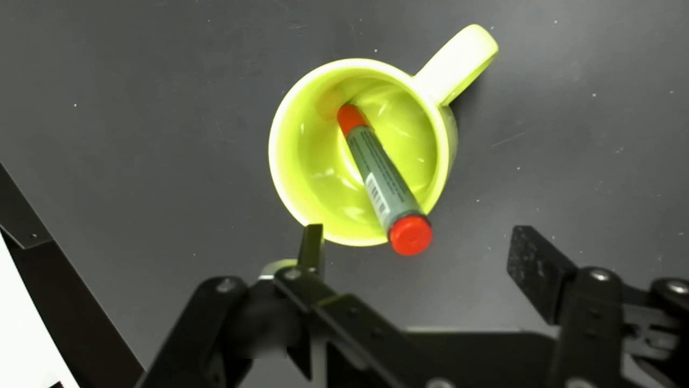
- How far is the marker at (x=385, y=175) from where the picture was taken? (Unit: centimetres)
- Looks like 17.6 centimetres.
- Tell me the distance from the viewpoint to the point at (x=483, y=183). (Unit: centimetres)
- 25.9 centimetres, roughly.
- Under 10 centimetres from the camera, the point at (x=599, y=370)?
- yes
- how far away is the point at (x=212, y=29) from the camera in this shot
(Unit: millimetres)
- 299 millimetres or so.
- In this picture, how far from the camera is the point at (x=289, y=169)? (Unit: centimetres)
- 20.9 centimetres.
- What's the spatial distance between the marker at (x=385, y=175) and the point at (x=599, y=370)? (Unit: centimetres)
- They're about 11.5 centimetres apart.
